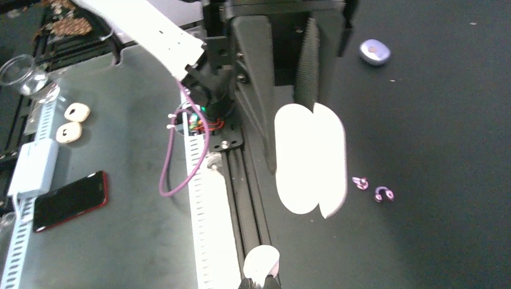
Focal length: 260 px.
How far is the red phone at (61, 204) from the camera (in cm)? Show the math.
True size ≈ 15.9 cm
Opposite edges: (33, 216), (106, 186)
Size in the image = √((106 − 33)² + (216 − 186)²) = 79 px
Depth = focal length × true size ÷ size in the image = 260 × 15.9 ÷ 79 = 52.3 cm
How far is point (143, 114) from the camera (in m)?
0.596
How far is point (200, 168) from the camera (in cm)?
50.5
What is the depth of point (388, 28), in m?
0.581
